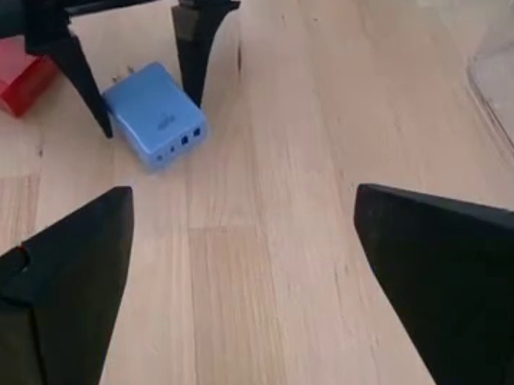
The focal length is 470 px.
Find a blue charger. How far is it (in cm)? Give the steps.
Pixel: (156, 117)
Edges: (128, 74), (183, 152)
Size in the image = sqrt((183 - 128)**2 + (152 - 74)**2) = 95 px
Real size ~ 6.2 cm
Distance = focal length * real size / size in the image = 470 * 6.2 / 95 = 30.7 cm
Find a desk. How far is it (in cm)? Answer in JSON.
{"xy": [324, 146], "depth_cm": 30.8}
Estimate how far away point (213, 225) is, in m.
0.284
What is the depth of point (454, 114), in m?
0.317
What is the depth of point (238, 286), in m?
0.267
